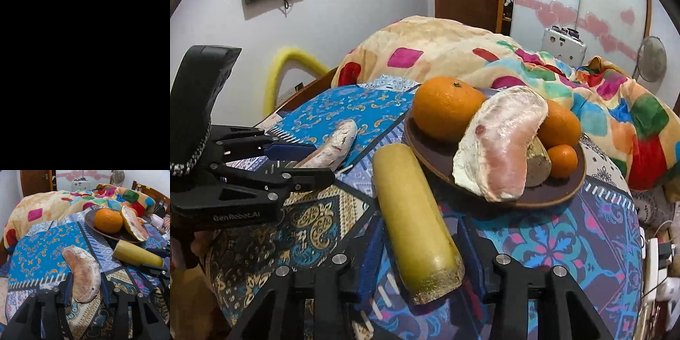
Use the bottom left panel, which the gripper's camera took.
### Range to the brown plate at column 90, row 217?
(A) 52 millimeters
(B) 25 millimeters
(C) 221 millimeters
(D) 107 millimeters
(C)

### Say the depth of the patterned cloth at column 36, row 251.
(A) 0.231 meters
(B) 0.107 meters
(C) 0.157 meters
(C)

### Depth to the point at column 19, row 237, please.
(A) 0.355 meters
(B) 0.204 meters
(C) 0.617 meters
(A)

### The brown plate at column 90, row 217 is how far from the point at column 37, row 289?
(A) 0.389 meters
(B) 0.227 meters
(B)

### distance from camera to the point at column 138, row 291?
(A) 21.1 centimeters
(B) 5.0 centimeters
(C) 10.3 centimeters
(C)

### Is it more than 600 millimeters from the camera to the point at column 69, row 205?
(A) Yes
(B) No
(B)

